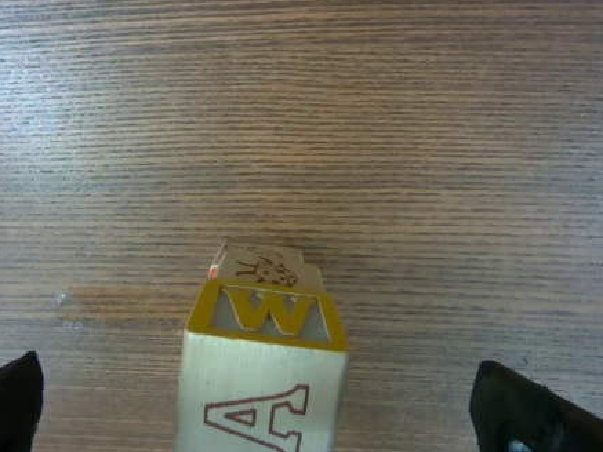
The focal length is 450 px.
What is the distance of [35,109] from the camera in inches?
6.00

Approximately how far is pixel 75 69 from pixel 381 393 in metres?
0.168

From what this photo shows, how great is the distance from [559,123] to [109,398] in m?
0.199

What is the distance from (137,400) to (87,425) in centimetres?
2.6

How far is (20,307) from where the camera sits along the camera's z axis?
16.8cm

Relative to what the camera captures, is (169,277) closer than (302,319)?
No

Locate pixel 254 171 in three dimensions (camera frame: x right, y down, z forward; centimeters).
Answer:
(-1.7, -2.0, 16.1)

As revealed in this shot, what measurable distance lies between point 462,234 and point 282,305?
0.303 feet

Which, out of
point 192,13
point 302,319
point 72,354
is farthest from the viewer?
point 72,354

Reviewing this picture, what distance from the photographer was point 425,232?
168 millimetres

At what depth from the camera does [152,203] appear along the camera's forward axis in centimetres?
16.2

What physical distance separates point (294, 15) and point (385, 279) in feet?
0.325

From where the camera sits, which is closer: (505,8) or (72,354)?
(505,8)

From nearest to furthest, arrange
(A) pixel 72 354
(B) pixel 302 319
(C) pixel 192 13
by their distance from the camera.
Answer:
(B) pixel 302 319, (C) pixel 192 13, (A) pixel 72 354

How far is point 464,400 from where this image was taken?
0.603 ft

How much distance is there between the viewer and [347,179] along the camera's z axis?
0.163 m

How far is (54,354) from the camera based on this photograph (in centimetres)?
17.3

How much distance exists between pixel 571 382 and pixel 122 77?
204 millimetres

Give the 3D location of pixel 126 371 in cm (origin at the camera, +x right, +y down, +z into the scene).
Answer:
(-7.1, 5.9, 17.6)

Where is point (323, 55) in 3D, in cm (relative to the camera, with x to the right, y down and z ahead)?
(0.7, -5.8, 15.3)

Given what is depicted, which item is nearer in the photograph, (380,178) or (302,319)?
(302,319)

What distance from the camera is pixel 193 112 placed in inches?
6.12

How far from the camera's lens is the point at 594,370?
0.599ft
